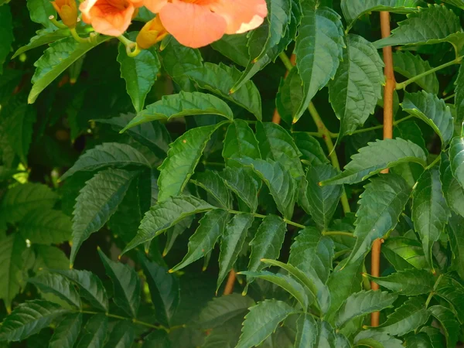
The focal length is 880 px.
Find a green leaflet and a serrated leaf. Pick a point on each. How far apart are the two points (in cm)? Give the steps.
Green leaflet: at (181, 108), depth ≈ 56.1 cm
Serrated leaf: at (378, 160), depth ≈ 52.3 cm
Offset across the image ≈ 12.4 cm
Depth offset = 56.1 - 52.3 = 3.8 cm
Distance = √(offset across the image² + depth offset²) = √(12.4² + 3.8²) = 13.0 cm
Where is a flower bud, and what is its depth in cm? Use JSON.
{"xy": [151, 33], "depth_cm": 49.0}
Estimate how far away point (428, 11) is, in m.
0.55
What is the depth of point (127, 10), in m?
0.45
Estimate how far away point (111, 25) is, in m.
0.45
